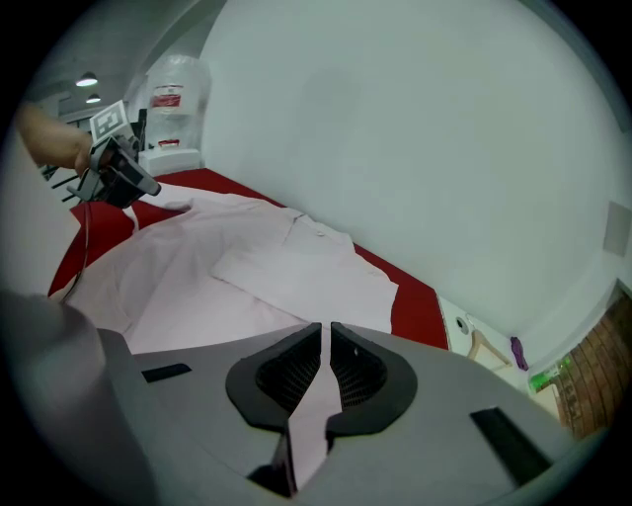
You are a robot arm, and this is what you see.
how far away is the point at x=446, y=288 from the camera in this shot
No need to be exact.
42 centimetres
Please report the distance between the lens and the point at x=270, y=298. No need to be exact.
22 centimetres
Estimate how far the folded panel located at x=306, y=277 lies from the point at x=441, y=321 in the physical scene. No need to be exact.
39 centimetres
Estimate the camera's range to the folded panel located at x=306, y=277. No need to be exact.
29 centimetres
